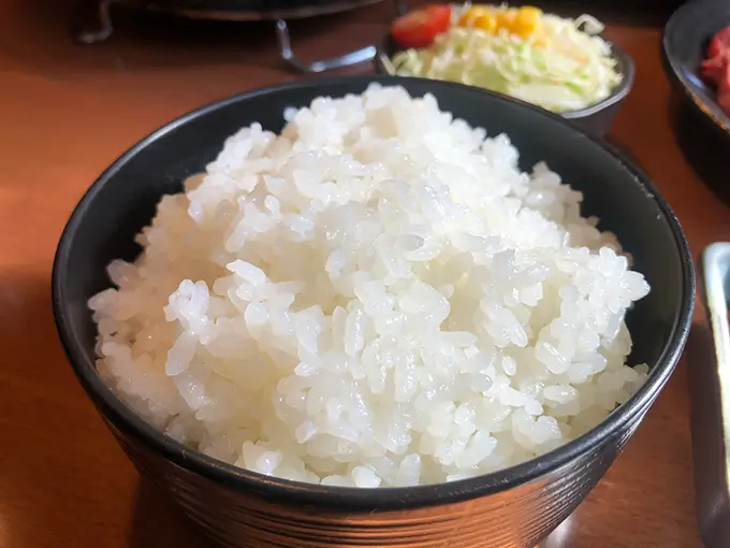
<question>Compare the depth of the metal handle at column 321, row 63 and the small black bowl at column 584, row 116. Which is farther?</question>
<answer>The metal handle</answer>
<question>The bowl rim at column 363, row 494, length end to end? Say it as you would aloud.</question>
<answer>Five inches</answer>
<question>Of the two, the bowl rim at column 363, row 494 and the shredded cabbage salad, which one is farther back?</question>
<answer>The shredded cabbage salad</answer>
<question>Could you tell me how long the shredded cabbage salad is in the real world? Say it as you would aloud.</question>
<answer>Three inches</answer>
